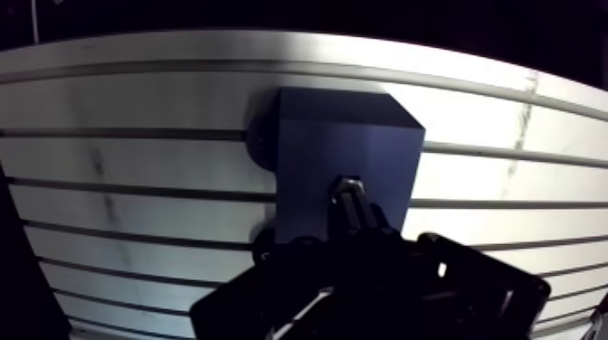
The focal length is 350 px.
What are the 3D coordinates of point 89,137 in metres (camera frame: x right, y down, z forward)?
(-0.159, -0.028, 0.240)

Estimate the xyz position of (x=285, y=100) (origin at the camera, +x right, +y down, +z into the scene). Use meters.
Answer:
(-0.003, -0.041, 0.192)

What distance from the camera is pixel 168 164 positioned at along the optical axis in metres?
0.252

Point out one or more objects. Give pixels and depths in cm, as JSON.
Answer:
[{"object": "dark blue block", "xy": [343, 154], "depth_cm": 17.2}]

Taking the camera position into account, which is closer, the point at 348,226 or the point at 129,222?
the point at 348,226

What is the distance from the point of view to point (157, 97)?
0.745 ft

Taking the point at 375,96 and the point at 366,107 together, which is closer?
the point at 366,107

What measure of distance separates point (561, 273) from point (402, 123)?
0.357m

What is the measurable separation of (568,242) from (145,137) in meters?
0.449

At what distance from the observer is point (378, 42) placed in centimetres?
21.1

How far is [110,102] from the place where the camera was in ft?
0.745

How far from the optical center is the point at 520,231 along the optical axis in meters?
0.287

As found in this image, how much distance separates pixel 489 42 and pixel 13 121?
396 mm

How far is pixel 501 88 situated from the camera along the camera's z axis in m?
0.226

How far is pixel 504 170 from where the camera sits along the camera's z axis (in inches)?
10.04

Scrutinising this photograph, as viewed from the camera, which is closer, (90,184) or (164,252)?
(90,184)

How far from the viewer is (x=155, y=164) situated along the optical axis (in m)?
0.252

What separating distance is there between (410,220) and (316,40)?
16.4 cm
